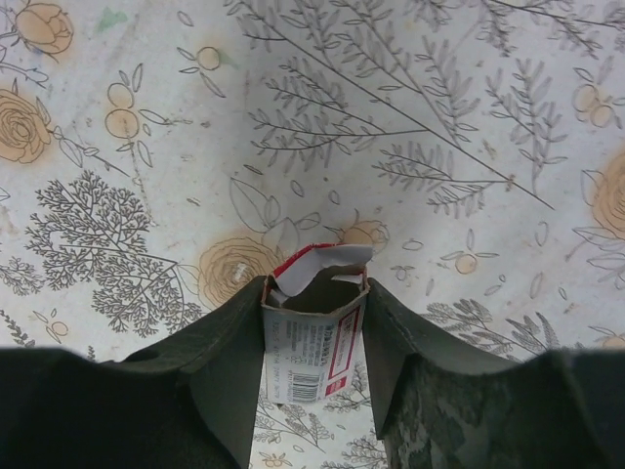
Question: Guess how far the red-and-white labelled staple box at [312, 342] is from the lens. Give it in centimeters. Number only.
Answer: 13.3

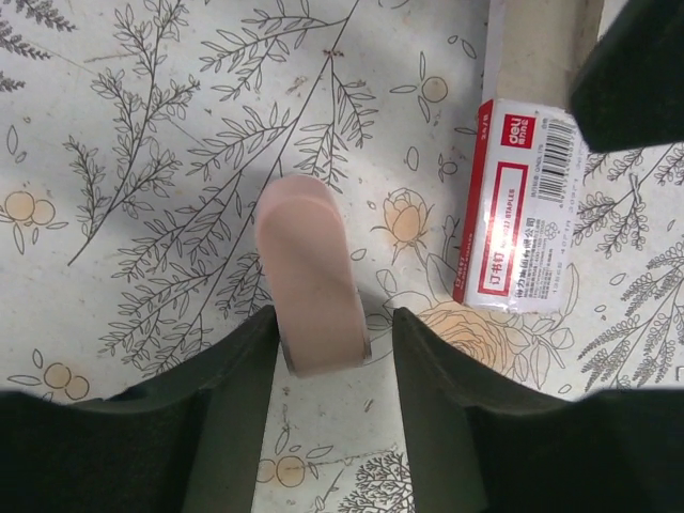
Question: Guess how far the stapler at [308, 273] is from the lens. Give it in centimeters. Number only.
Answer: 10.6

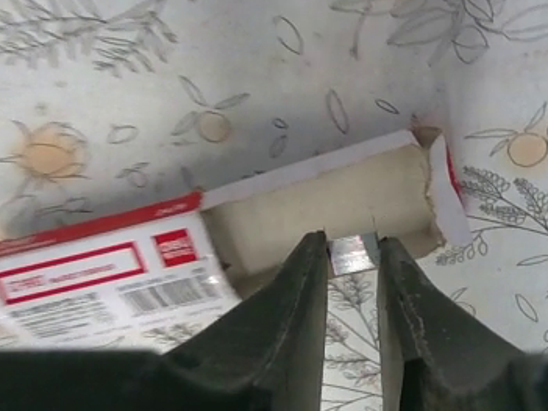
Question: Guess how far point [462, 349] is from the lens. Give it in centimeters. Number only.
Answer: 7.8

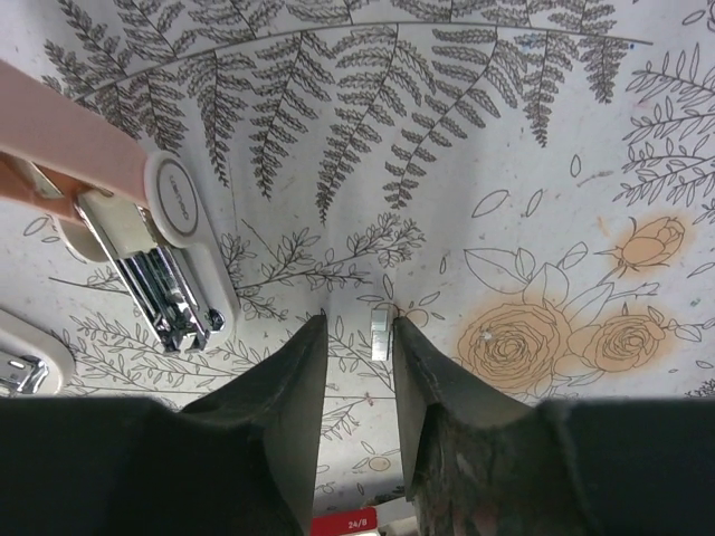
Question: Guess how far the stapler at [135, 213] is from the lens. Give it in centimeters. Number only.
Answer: 11.1

